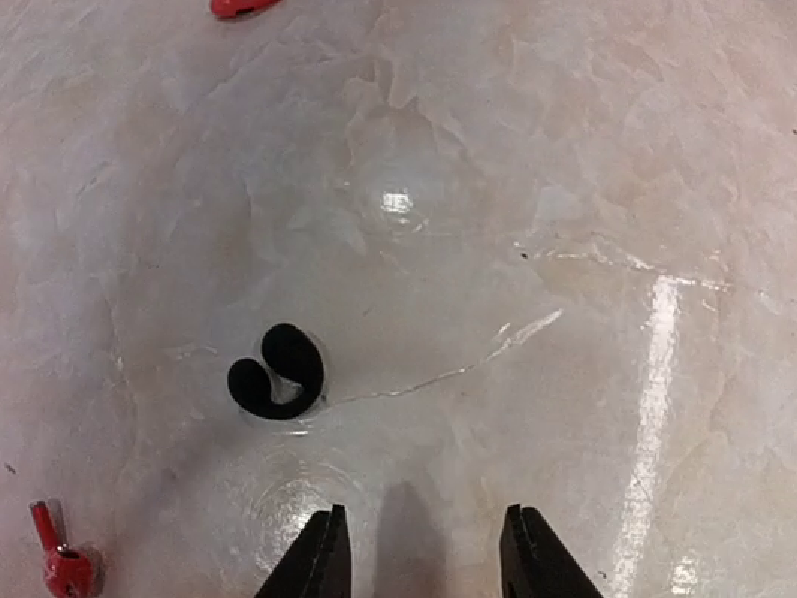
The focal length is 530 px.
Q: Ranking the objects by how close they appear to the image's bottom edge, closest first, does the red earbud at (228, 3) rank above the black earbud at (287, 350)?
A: No
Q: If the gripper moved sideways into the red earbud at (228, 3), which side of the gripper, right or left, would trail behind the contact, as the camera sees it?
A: Right
